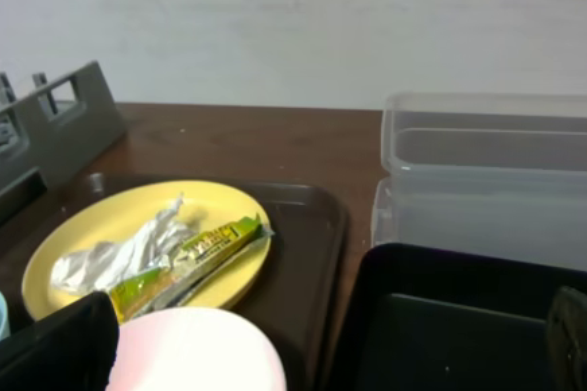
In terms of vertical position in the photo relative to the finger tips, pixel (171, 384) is further down.
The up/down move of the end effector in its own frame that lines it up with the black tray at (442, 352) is 149 millimetres down.
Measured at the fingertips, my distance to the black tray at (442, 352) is 212 millimetres.
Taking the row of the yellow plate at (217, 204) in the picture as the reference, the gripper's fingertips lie below it.
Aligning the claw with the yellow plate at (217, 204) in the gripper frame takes 100 millimetres left and 127 millimetres down.
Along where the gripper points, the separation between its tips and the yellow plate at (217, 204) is 284 millimetres.
